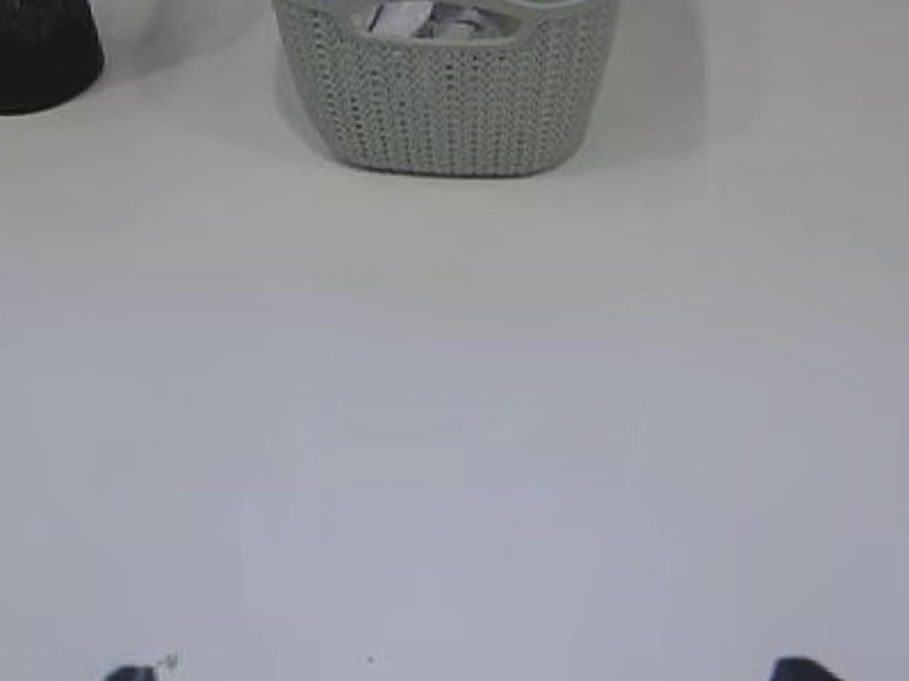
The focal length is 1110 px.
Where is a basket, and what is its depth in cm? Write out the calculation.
Position in the image: (443, 60)
Edges: (288, 68), (604, 68)
Apparent span = 604 - 288 = 316 px
Actual span ~ 13.9 cm
Distance from the camera = focal length * actual span / apparent span = 1110 * 13.9 / 316 = 48.8 cm
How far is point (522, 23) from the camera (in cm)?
45.0
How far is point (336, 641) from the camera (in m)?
0.370
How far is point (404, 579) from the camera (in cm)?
38.4
